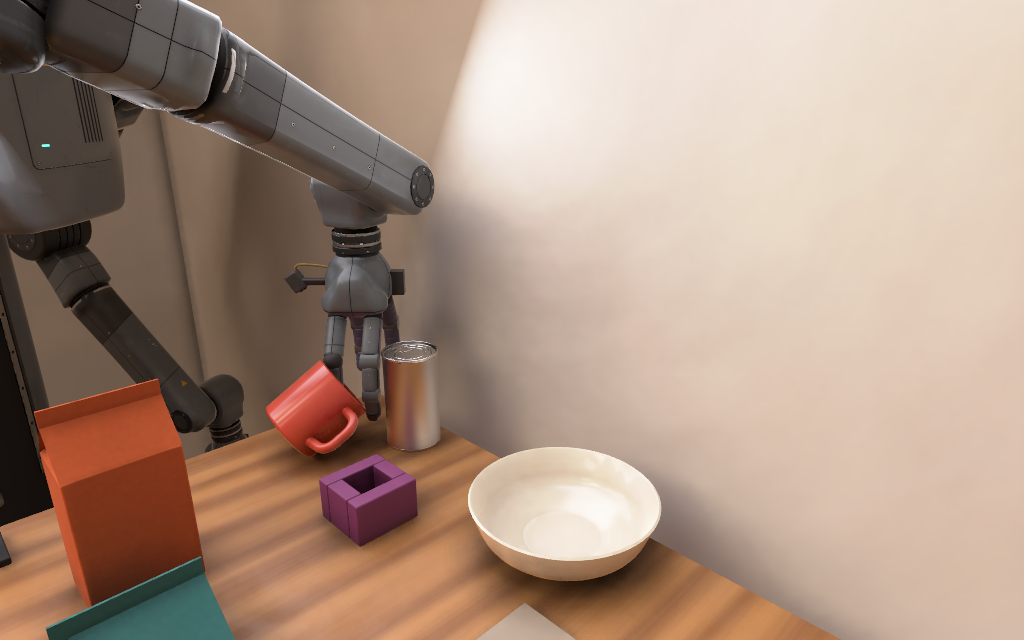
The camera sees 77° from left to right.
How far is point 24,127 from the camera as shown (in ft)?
2.446

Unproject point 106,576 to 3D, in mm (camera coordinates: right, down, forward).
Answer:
(-328, 208, 520)

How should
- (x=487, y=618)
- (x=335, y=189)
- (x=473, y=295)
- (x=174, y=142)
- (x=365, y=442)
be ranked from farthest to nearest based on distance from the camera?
(x=174, y=142) → (x=473, y=295) → (x=365, y=442) → (x=335, y=189) → (x=487, y=618)

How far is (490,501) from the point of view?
0.640 metres

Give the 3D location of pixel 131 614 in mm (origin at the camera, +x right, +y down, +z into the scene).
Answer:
(-267, 206, 450)

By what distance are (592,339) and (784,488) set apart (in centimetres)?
24.8

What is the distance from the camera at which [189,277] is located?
5.403ft

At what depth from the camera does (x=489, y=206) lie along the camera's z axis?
2.623 ft

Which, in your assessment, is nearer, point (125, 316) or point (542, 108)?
point (542, 108)

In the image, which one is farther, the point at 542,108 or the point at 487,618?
the point at 542,108

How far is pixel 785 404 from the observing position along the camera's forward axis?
1.916ft

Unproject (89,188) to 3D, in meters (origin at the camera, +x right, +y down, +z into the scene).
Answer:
(-0.561, -0.175, 0.853)

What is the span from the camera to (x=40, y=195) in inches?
30.37

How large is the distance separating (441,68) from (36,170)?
49.8 centimetres

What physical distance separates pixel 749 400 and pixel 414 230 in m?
0.522

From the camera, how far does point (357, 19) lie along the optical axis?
2.959ft

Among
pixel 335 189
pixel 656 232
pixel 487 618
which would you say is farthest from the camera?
pixel 335 189

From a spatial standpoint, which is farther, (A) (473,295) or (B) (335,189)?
(A) (473,295)

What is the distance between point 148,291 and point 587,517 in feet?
4.582

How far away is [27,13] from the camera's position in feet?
1.234

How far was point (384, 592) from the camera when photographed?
558 millimetres

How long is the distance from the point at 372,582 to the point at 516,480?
6.95 inches

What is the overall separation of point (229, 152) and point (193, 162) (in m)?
0.208
